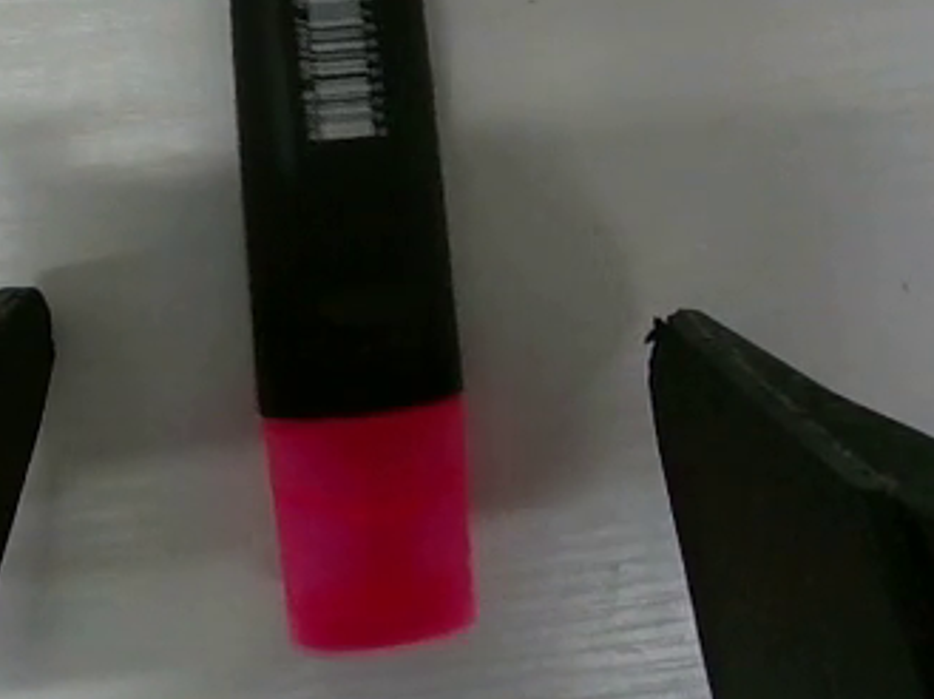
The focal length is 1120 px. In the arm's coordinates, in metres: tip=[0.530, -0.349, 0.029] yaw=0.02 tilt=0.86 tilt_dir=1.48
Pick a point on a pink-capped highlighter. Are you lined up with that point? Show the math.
Pink-capped highlighter: at (353, 319)
Where the gripper would land if lowered straight down: (343, 325)
Gap right in the image ≈ 0.001 m
Gap up in the image ≈ 0.002 m
Image right, in the arm's axes = (cos(yaw), sin(yaw)) = (cos(0.02), sin(0.02)) = (1.000, 0.020)
Image up, in the arm's axes = (-sin(yaw), cos(yaw)) = (-0.020, 1.000)
Move = gap right * image right + gap up * image up = 0.001 * (1.000, 0.020) + 0.002 * (-0.020, 1.000) = (0.001, 0.002) m
Goal = tip + move = (0.530, -0.349) + (0.001, 0.002) = (0.531, -0.347) m
Distance to move = sqrt(0.001^2 + 0.002^2) = 0.002 m
Lined up (within 0.02 m)? 0.002 < 0.02, so yes
